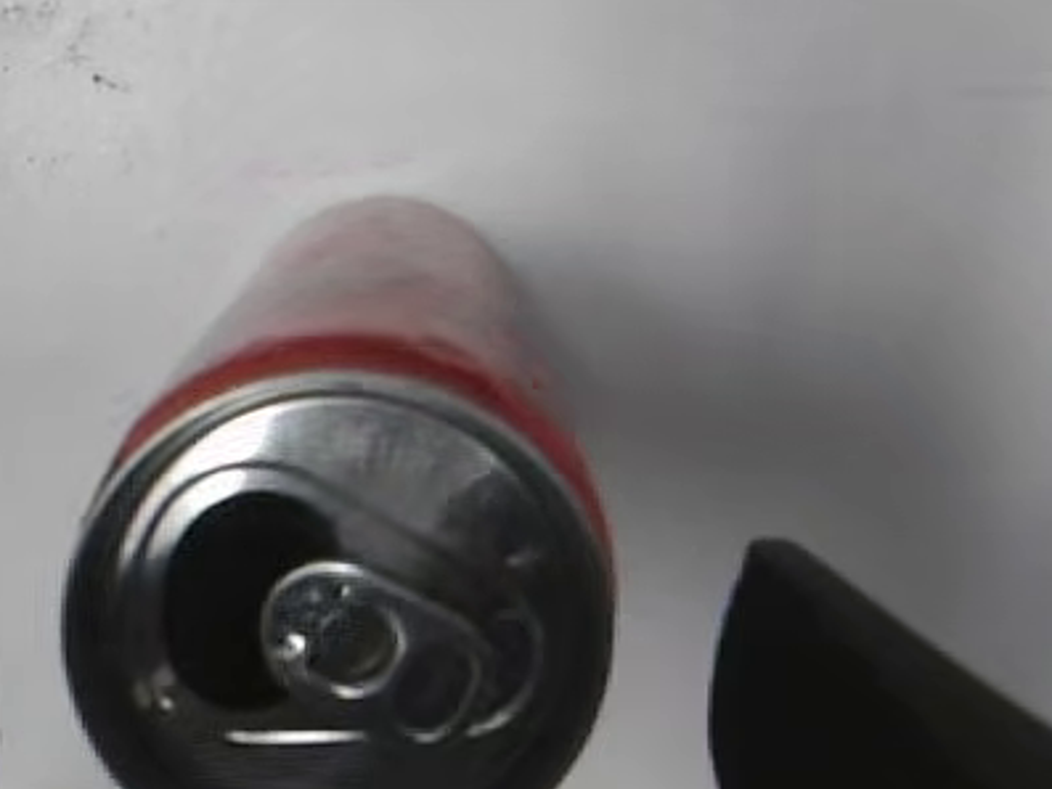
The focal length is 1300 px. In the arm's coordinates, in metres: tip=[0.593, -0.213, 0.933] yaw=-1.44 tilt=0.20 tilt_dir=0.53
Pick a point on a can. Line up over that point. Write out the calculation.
Can: at (343, 644)
Going straight down, the gripper lands at: (359, 632)
Offset right in the image ≈ -0.002 m
Offset up in the image ≈ -0.001 m
Image right, in the arm's axes = (cos(yaw), sin(yaw)) = (cos(-1.44), sin(-1.44)) = (0.130, -0.991)
Image up, in the arm's axes = (-sin(yaw), cos(yaw)) = (0.991, 0.130)
Move = offset right · image right + offset up · image up = -0.002 · (0.130, -0.991) + (-0.001) · (0.991, 0.130) = (-0.001, 0.002) m
Goal = tip + move = (0.593, -0.213) + (-0.001, 0.002) = (0.592, -0.211) m
Length of the move = √((-0.001)² + 0.002²) = 0.002 m
Lined up before moving (within 0.02 m)? 0.002 < 0.02, so yes
